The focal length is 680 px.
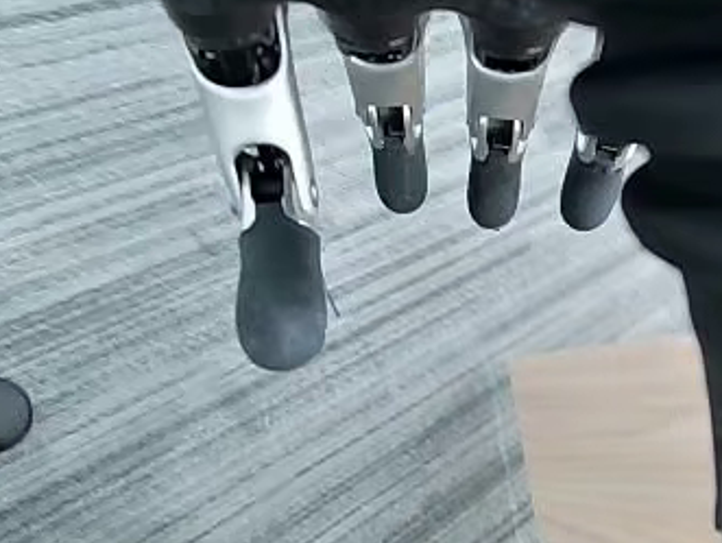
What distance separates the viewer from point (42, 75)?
0.616m

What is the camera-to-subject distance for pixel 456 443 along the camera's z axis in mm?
696

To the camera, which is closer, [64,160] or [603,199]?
[603,199]

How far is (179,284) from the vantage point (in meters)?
0.622

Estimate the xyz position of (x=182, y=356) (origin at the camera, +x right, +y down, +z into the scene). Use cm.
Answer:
(-15.3, 7.6, 61.1)

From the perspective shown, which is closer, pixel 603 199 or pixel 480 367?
pixel 603 199

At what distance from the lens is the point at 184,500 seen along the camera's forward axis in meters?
0.590

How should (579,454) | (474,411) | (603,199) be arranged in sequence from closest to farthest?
(603,199)
(579,454)
(474,411)

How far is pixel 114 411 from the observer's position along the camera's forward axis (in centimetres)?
58.4

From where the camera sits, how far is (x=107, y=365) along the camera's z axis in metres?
0.590

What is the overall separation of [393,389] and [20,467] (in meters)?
0.324

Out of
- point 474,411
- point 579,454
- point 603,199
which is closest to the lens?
point 603,199

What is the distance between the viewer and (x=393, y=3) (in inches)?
3.40

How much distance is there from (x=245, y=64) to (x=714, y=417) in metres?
0.084

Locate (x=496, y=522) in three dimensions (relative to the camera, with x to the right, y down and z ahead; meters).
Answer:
(0.145, 0.270, 0.697)

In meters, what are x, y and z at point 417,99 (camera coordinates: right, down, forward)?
(0.014, -0.040, 0.168)

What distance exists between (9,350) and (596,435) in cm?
48.6

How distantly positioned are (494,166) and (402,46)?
1.67 inches

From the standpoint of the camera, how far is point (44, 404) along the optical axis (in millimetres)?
568

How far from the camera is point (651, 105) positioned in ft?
0.179

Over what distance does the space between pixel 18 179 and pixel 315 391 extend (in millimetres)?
293

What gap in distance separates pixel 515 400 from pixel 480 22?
60.4cm
